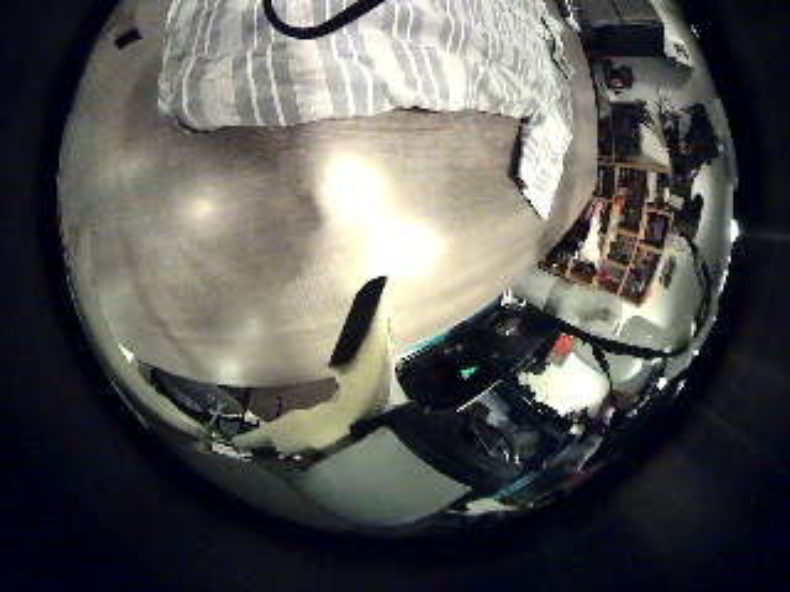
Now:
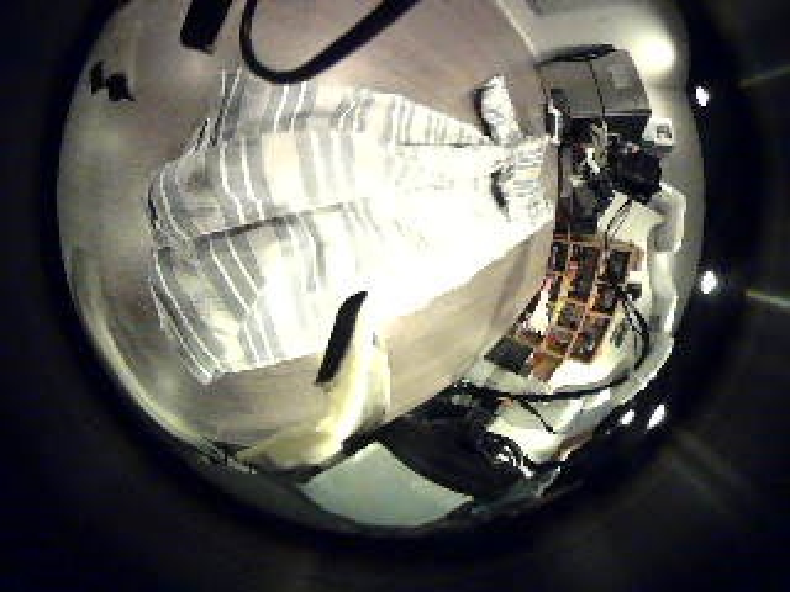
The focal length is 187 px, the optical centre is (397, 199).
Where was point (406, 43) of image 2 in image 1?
out of view
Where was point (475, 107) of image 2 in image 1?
out of view
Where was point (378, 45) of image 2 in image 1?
out of view
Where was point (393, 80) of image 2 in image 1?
out of view
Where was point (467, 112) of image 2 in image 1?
out of view
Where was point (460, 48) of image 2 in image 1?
out of view
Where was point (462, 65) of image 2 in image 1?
out of view
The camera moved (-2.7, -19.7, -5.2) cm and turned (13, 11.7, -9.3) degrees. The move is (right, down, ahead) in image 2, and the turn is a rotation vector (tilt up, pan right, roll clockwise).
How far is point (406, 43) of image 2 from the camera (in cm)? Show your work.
Match in image 1: out of view, so can't triangulate
Depth ≈ 19.8 cm
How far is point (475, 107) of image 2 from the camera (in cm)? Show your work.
Match in image 1: out of view, so can't triangulate
Depth ≈ 28.7 cm
